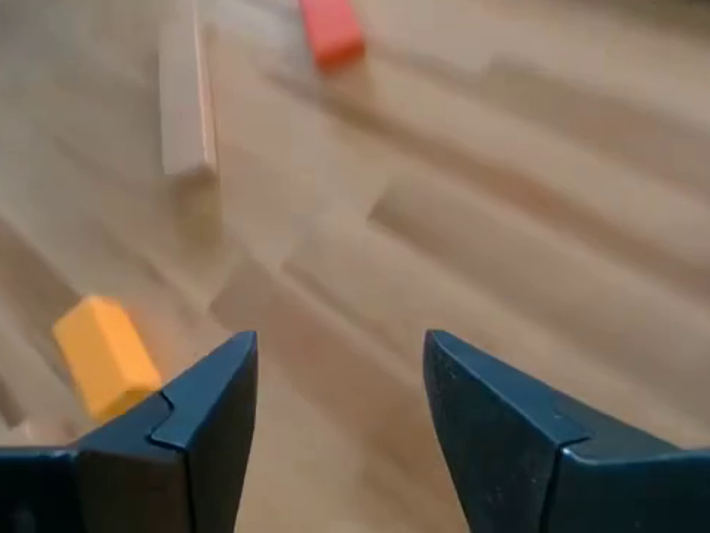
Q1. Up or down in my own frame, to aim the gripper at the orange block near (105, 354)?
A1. In gripper coordinates, the vertical direction toward the orange block near (105, 354) is down.

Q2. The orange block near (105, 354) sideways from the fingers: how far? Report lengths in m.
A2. Roughly 0.112 m to the left for the orange block near (105, 354).

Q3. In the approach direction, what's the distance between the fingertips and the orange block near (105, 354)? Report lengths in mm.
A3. The orange block near (105, 354): 120 mm.

